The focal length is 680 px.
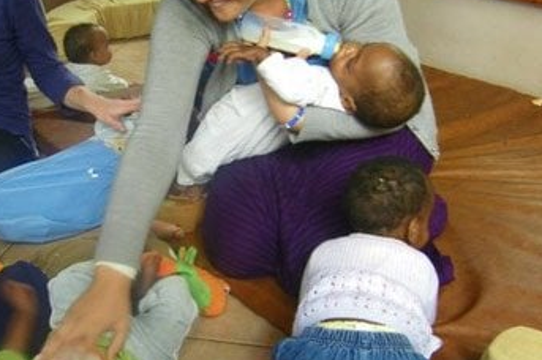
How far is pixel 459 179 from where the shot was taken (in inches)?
74.9

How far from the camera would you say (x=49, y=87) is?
6.00 feet

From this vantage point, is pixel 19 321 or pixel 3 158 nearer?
pixel 19 321

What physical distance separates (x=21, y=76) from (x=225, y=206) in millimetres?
743

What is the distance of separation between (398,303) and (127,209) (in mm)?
474

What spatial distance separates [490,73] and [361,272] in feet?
6.00

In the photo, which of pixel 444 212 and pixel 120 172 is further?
pixel 444 212

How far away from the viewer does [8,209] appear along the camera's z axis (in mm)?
1649

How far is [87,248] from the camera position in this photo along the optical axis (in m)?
1.61

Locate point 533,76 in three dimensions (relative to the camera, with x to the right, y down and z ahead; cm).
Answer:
(95, -38, 260)

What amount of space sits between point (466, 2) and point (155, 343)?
79.1 inches

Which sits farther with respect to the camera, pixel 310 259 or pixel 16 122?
pixel 16 122

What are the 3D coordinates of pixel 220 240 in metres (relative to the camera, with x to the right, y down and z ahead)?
(-0.12, 0.14, 1.56)

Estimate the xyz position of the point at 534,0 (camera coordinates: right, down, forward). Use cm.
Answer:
(91, -62, 248)

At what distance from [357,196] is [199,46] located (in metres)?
0.45

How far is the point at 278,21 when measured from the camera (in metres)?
1.42

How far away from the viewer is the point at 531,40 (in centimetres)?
256

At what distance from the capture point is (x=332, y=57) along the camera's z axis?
1.42 m

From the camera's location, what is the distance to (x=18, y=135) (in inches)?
71.4

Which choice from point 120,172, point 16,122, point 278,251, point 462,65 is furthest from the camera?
point 462,65

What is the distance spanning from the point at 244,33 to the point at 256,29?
1.2 inches

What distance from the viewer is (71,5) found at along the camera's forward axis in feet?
10.8

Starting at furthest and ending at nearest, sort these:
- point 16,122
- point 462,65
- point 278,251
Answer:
point 462,65 → point 16,122 → point 278,251
